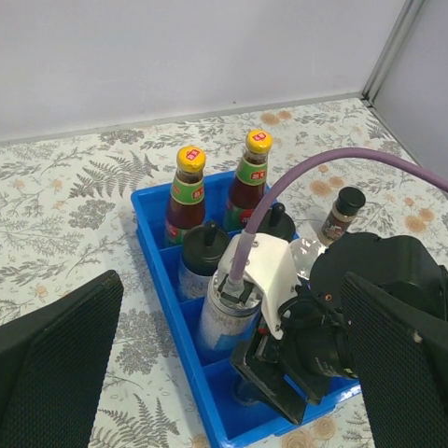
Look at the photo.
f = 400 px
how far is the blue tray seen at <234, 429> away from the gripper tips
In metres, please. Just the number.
0.385

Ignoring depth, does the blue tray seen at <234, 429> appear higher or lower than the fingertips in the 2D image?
lower

